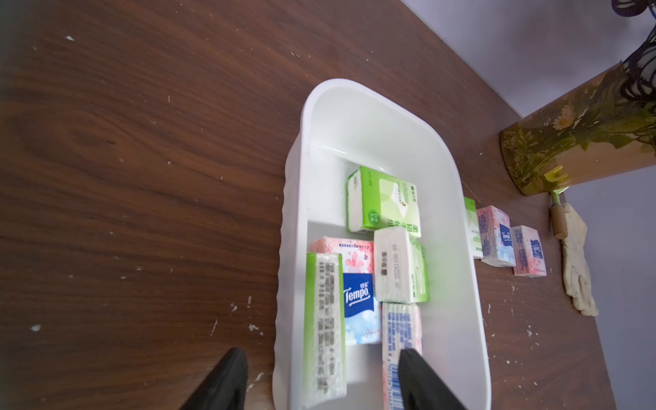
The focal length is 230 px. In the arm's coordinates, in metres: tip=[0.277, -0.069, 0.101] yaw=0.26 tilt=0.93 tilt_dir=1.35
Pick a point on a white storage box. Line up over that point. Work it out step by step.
White storage box: pixel (356, 128)
Going straight down, the gripper lands at: (299, 343)
Gap right in the image ≈ 0.056 m
Gap up in the image ≈ 0.156 m
Image right, in the arm's axes = (cos(yaw), sin(yaw)) = (cos(0.26), sin(0.26)) = (0.966, 0.257)
Image up, in the arm's axes = (-sin(yaw), cos(yaw)) = (-0.257, 0.966)
Move = gap right · image right + gap up · image up = 0.056 · (0.966, 0.257) + 0.156 · (-0.257, 0.966) = (0.014, 0.165) m
Goal = tip + move = (0.277, -0.069) + (0.014, 0.165) = (0.291, 0.096) m
Length of the move = √(0.014² + 0.165²) = 0.166 m
Lined up before moving (within 0.02 m)? 0.166 ≥ 0.02, so no
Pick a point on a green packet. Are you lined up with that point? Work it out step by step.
Green packet: pixel (381, 198)
Going straight down, the gripper lands at: (299, 343)
Gap right in the image ≈ 0.083 m
Gap up in the image ≈ 0.100 m
Image right, in the arm's axes = (cos(yaw), sin(yaw)) = (cos(0.26), sin(0.26)) = (0.966, 0.257)
Image up, in the arm's axes = (-sin(yaw), cos(yaw)) = (-0.257, 0.966)
Move = gap right · image right + gap up · image up = 0.083 · (0.966, 0.257) + 0.100 · (-0.257, 0.966) = (0.054, 0.118) m
Goal = tip + move = (0.277, -0.069) + (0.054, 0.118) = (0.331, 0.049) m
Length of the move = √(0.054² + 0.118²) = 0.130 m
Lined up (within 0.02 m)? 0.130 ≥ 0.02, so no
